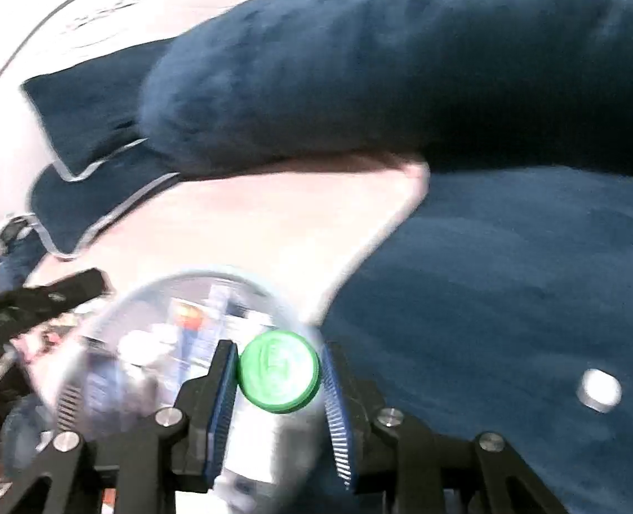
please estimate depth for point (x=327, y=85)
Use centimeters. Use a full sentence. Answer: Point (x=327, y=85) sits 43.5 centimeters from the camera.
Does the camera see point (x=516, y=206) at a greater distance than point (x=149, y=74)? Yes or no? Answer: no
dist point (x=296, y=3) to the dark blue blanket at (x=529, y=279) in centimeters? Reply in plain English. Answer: Straight-line distance, point (x=296, y=3) to the dark blue blanket at (x=529, y=279): 55.1 centimeters.
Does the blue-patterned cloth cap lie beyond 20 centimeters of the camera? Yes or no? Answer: I can't spot any blue-patterned cloth cap.
